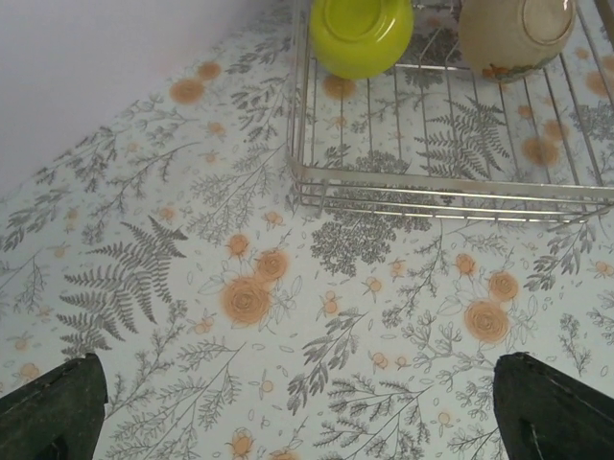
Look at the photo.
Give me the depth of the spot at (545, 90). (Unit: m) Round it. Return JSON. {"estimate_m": 0.51}
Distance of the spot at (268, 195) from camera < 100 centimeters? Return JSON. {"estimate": true}
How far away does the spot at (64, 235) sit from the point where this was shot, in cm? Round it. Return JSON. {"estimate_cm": 40}
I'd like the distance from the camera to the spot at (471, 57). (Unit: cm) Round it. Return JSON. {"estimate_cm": 45}
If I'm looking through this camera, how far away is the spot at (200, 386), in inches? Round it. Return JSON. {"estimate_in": 14}
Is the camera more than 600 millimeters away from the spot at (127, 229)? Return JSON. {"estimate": false}
